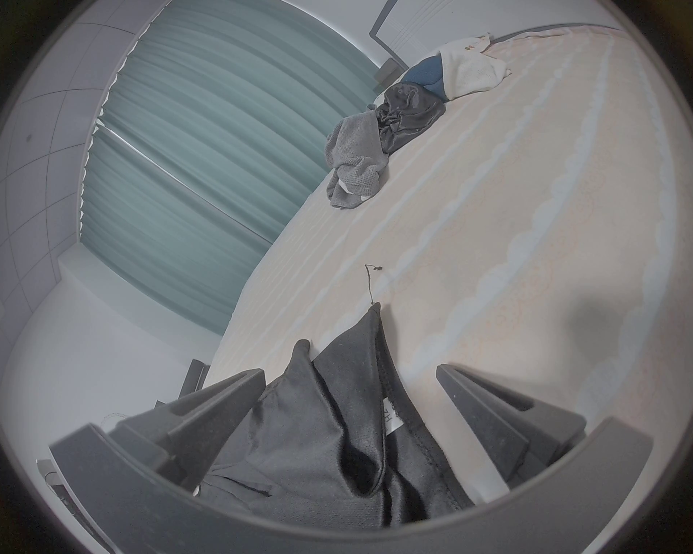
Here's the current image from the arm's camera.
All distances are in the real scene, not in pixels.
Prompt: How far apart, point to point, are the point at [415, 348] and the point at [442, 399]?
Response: About 36 mm.

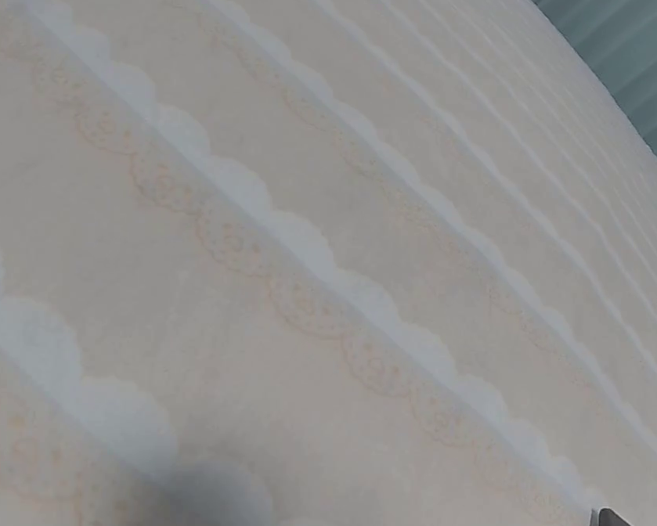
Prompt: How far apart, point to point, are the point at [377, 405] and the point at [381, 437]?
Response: About 10 mm.

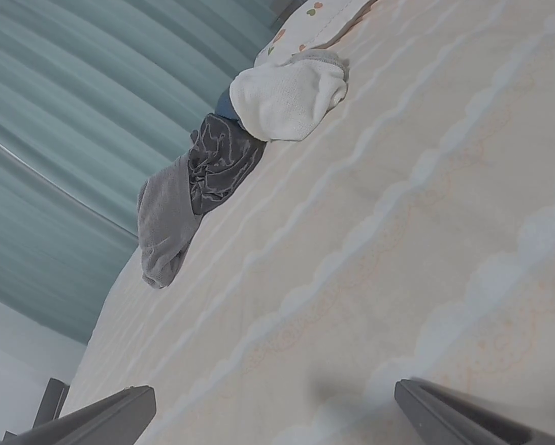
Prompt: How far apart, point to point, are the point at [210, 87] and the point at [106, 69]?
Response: About 601 mm.

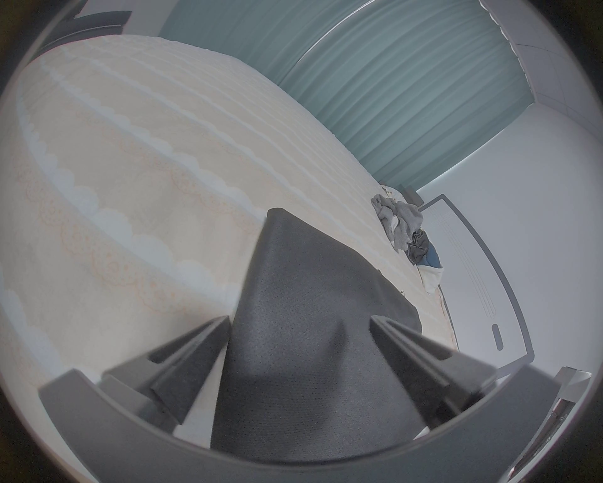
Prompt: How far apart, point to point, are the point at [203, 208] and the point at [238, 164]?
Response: About 75 mm.

